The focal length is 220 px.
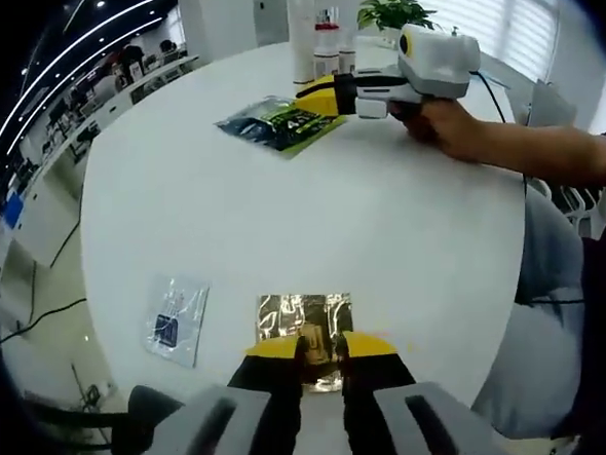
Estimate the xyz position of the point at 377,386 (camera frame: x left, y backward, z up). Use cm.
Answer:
(-2.6, -5.9, -5.7)

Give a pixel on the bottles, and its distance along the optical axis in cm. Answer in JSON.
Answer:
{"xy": [325, 46], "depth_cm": 20.8}

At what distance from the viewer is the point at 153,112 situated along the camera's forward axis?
15.85 inches

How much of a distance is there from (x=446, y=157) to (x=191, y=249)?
0.282 meters

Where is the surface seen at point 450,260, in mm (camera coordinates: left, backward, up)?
(-112, -137, -25)

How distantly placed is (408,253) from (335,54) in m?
0.260

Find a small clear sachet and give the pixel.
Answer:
(176,318)

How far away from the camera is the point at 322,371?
0.102 m

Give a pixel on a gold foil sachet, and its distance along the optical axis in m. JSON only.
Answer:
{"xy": [301, 318], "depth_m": 0.124}

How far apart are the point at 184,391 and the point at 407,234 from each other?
0.201 metres

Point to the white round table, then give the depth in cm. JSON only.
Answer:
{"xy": [289, 211], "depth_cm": 17.6}

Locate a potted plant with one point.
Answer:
(396, 10)

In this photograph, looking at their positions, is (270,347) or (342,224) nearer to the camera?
(270,347)

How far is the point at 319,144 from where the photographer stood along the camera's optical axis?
0.225 metres

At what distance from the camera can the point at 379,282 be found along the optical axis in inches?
5.31

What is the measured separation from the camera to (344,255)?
14.9cm

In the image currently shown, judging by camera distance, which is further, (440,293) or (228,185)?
(228,185)

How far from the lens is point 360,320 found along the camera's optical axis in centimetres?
12.1

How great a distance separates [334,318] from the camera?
0.401 ft

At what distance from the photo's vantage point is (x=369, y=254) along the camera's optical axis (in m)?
0.148

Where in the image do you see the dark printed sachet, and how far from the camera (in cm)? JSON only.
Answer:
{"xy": [278, 123], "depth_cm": 25.3}

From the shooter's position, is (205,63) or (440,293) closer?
(440,293)

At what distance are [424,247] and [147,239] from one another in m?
0.247
